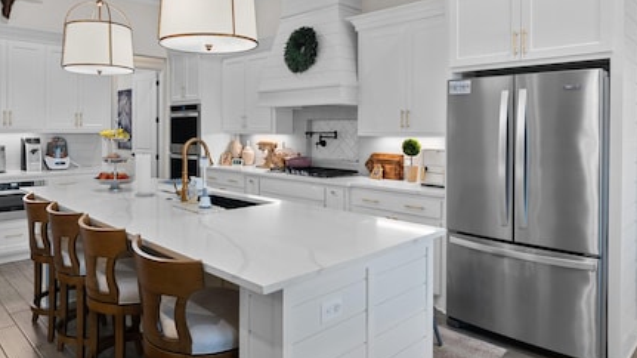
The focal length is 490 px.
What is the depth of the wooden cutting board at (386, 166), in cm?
455.9
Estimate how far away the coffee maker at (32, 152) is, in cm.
548.2
